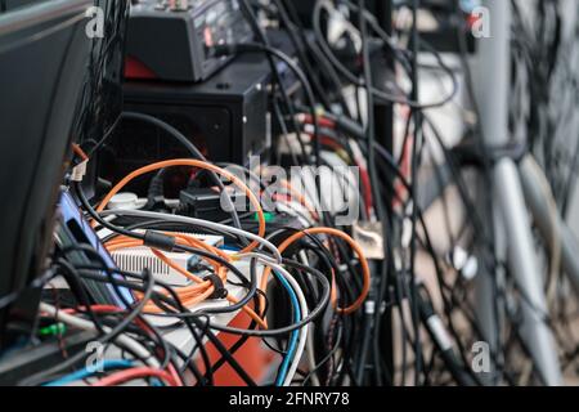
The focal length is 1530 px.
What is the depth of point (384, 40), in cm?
274.3
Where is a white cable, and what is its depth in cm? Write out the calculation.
Location: (197, 224)
Endpoints: (102, 211), (281, 254)
Span in pixels = √((281 − 102)² + (254 − 211)²) = 184 px
True span ≈ 23.1 cm
Distance = focal length × true span ÷ span in pixels = 1530 × 23.1 ÷ 184 = 192.1 cm
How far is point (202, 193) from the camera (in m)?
2.099
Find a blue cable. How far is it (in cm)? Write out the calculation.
Location: (294, 334)
Endpoints: (281, 385), (287, 281)
Span in pixels = √((287 − 281)² + (385 − 281)²) = 104 px
True span ≈ 12.5 cm
Distance = focal length × true span ÷ span in pixels = 1530 × 12.5 ÷ 104 = 183.9 cm
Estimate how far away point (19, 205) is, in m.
1.579
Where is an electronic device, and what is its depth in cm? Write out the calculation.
Location: (196, 117)
Endpoints: (99, 161), (266, 90)
Span in pixels = √((266 − 99)² + (161 − 90)²) = 181 px
True span ≈ 27.0 cm
Distance = focal length × true span ÷ span in pixels = 1530 × 27.0 ÷ 181 = 228.2 cm
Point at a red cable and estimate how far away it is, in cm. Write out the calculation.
Location: (135, 375)
Endpoints: (91, 385), (170, 375)
Span in pixels = √((170 − 91)² + (385 − 375)²) = 80 px
True span ≈ 8.2 cm
Distance = focal length × true span ÷ span in pixels = 1530 × 8.2 ÷ 80 = 156.8 cm
